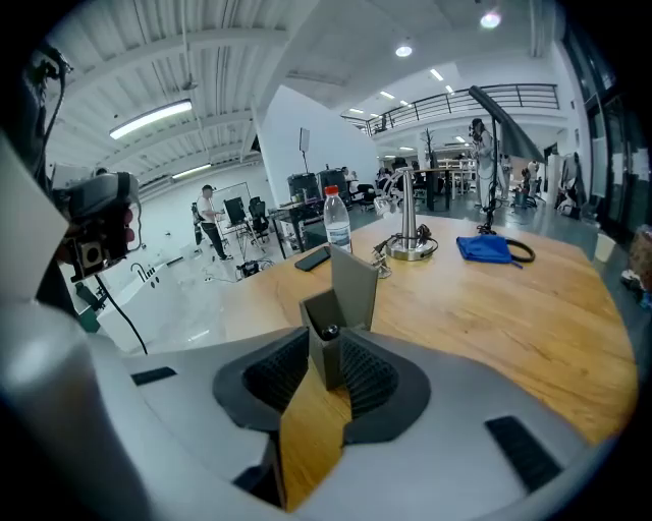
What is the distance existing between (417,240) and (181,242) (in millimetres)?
5734

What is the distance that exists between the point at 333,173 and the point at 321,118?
57.92 inches

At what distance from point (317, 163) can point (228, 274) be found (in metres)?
3.039

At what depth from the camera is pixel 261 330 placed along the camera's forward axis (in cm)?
29.8

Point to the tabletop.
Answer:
(489, 306)

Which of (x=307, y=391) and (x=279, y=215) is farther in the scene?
(x=279, y=215)

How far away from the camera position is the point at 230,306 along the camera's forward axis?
391 millimetres

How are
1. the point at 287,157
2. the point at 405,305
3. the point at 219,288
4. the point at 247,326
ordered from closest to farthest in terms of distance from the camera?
1. the point at 405,305
2. the point at 247,326
3. the point at 219,288
4. the point at 287,157

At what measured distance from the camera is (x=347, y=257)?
0.159m

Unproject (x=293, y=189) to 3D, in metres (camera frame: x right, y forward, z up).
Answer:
(-0.617, 2.894, 1.354)

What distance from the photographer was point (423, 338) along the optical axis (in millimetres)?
206

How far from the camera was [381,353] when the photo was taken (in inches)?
2.63

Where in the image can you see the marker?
(328,333)

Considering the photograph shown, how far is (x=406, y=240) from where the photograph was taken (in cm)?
44.4

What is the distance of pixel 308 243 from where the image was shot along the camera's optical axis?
2087 mm

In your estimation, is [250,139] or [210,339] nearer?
[210,339]

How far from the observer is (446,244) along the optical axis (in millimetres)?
440

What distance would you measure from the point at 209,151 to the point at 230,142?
618mm

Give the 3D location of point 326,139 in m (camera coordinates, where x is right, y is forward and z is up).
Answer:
(0.040, 3.174, 2.832)
